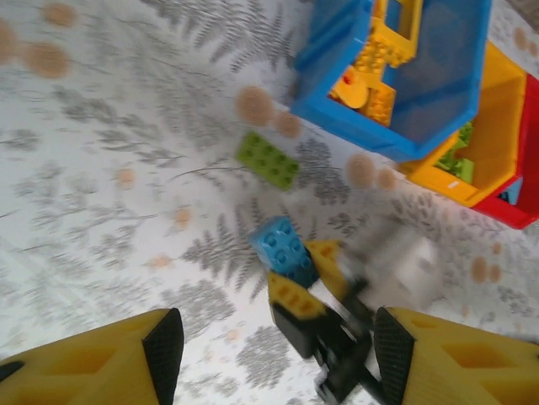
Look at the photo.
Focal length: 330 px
axial distance tip to the light green lego located at <257, 153> ... 0.238 m
TCP centering move for the blue bin located at <436, 86> ... right by 0.173 m, up by 0.032 m
the yellow bin located at <493, 149> L-R distance from jaws ... right by 0.280 m
side shift to align with the light green lego located at <257, 153> ... left by 0.017 m
fingertip-to-blue lego located at <278, 245> distance ... 0.161 m
the blue bin located at <436, 86> distance from viewpoint ... 0.348 m
depth of the yellow bin located at <493, 149> ... 0.416 m
